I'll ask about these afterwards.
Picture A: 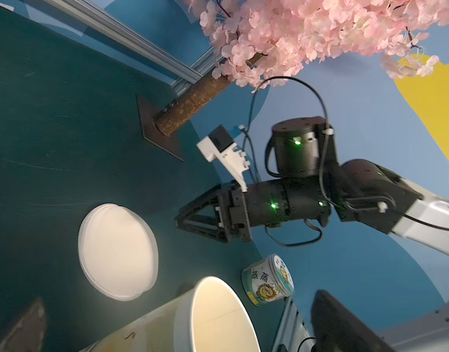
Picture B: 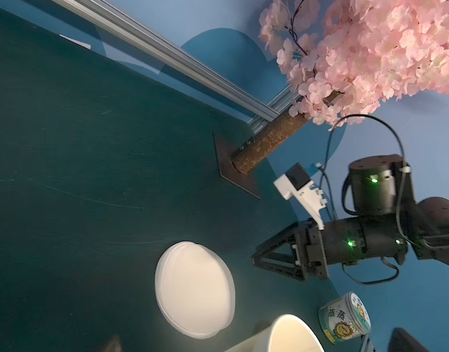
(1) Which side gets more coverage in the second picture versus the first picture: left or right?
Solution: left
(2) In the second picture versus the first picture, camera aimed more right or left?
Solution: left
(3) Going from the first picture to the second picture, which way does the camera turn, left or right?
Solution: left
